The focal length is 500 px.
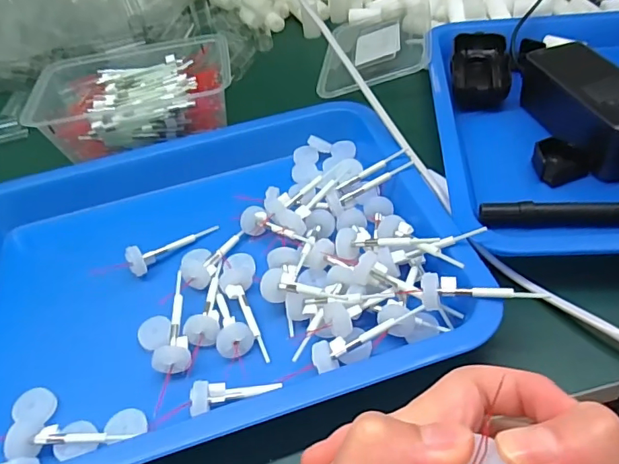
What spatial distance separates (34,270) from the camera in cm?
40.4

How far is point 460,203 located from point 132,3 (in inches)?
18.85

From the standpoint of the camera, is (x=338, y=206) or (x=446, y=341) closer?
(x=446, y=341)

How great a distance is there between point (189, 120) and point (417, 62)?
218 mm

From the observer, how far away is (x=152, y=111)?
1.402ft

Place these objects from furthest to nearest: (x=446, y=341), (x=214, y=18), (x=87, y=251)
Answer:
(x=214, y=18) > (x=87, y=251) > (x=446, y=341)

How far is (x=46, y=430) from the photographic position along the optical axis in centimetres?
27.2

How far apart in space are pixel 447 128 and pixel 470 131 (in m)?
0.06

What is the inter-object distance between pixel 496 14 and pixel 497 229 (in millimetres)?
333

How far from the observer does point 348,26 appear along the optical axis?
23.37 inches

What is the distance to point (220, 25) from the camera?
2.085ft

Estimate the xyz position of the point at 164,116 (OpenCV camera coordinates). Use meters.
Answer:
(-0.120, -0.097, 0.425)

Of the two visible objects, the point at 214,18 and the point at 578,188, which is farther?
the point at 214,18

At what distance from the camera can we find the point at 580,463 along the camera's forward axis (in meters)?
0.12

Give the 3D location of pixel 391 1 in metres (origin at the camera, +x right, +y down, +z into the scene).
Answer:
(0.103, -0.289, 0.614)

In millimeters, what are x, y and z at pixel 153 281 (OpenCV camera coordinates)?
(-108, 35, 357)

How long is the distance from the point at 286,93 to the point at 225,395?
367mm

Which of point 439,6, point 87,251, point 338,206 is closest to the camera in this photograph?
point 338,206

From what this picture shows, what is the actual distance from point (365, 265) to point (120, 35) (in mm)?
496

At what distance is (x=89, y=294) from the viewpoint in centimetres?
42.6

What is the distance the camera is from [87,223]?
1.508 feet

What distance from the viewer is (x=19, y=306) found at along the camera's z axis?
1.226ft

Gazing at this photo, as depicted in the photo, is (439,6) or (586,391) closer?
(586,391)
